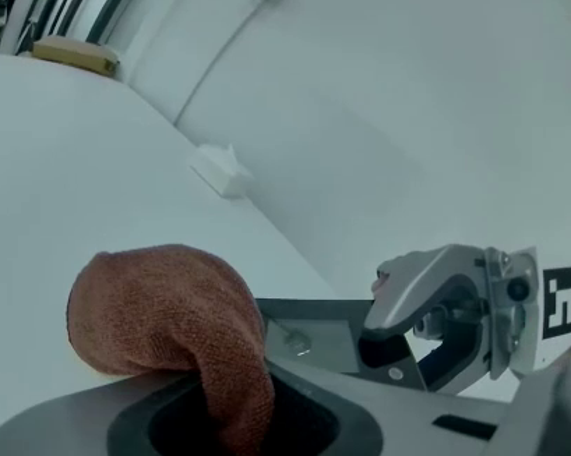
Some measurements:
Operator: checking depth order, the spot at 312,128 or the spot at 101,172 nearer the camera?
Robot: The spot at 101,172
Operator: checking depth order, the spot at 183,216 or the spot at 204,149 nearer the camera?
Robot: The spot at 183,216
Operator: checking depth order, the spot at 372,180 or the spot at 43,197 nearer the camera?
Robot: The spot at 43,197
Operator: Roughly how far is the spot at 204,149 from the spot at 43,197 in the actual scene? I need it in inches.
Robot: 11.5 inches
